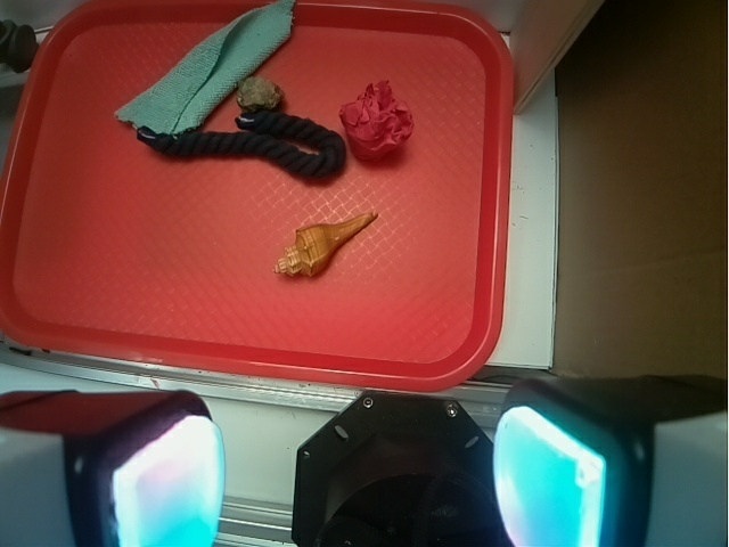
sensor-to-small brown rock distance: 28.3 centimeters
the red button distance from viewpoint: can't see any red button
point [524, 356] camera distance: 28.4 centimeters
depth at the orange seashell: 27.3 centimeters
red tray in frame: yes
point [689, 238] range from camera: 17.5 centimeters
